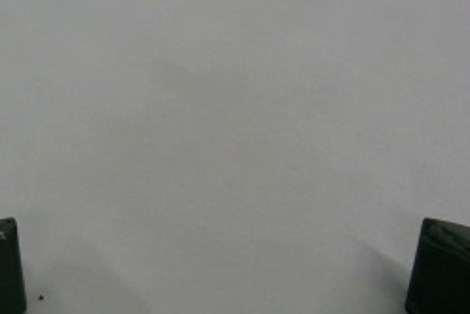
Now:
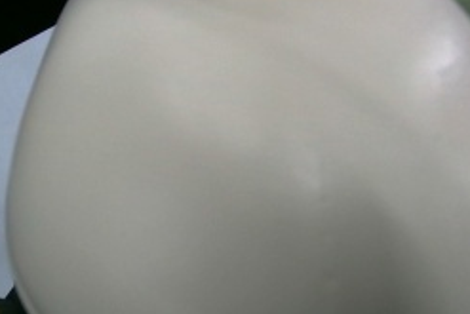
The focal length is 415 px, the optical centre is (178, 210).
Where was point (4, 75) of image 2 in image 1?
out of view
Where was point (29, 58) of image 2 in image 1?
out of view
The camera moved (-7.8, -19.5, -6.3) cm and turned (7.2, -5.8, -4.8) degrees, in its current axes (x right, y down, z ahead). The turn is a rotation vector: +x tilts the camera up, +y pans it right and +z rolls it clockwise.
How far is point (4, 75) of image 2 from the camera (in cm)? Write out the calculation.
Match in image 1: out of view, so can't triangulate
Estimated depth ≈ 42.3 cm
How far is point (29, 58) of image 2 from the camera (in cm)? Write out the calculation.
Match in image 1: out of view, so can't triangulate
Estimated depth ≈ 43.5 cm
